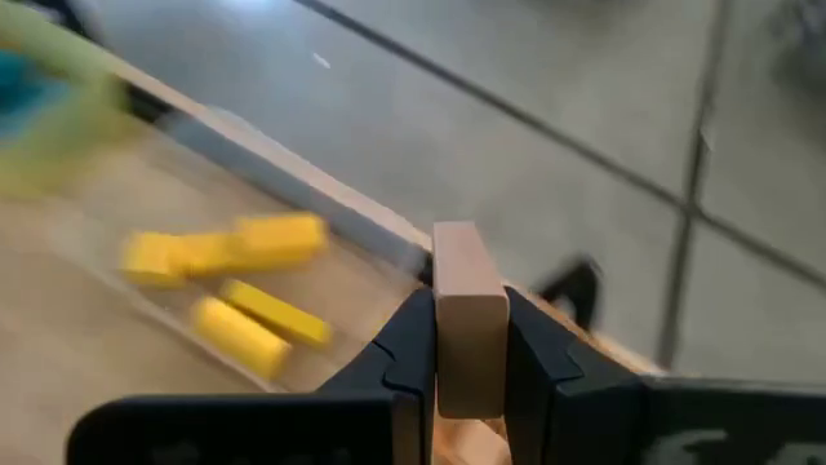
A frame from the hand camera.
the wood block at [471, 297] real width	0.6in
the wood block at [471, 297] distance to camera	3.4in
